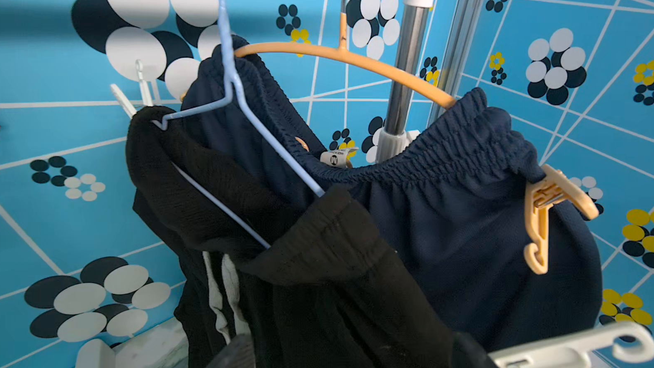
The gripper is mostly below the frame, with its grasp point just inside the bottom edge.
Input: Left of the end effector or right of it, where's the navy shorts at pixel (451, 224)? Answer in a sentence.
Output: The navy shorts at pixel (451, 224) is positioned to the gripper's right.
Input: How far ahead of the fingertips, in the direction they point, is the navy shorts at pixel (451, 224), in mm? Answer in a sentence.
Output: The navy shorts at pixel (451, 224) lies ahead of the gripper tips, along the gripper axis, by 104 millimetres.
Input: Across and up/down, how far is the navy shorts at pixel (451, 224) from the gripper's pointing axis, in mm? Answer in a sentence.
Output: Aligning the claw with the navy shorts at pixel (451, 224) in the gripper frame takes 75 millimetres to the right and 21 millimetres down.
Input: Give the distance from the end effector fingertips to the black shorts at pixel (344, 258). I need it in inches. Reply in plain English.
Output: Straight-line range from the fingertips to the black shorts at pixel (344, 258): 1.6 inches.
